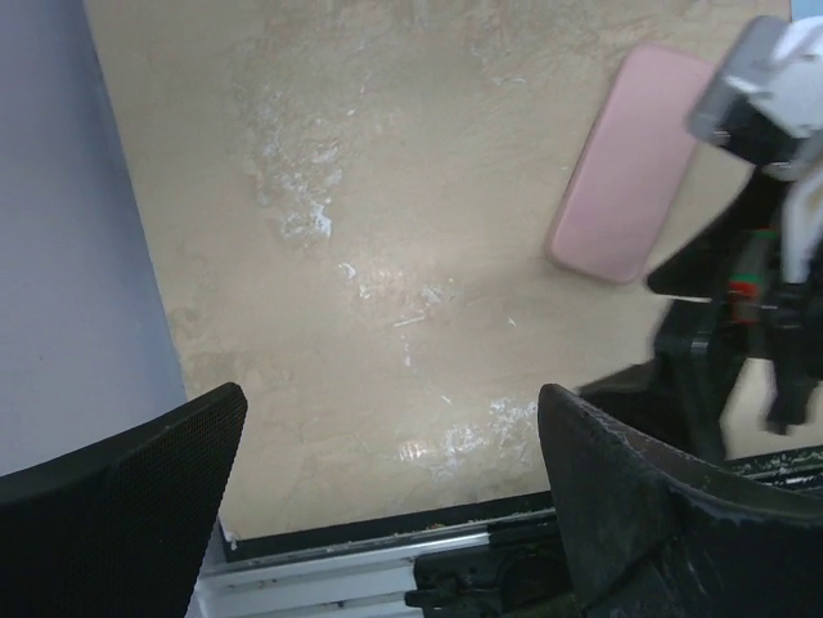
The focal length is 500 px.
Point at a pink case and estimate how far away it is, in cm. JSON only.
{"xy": [633, 164], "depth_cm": 34.9}
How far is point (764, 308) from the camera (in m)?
0.169
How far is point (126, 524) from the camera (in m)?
0.087
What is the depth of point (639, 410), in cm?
24.0
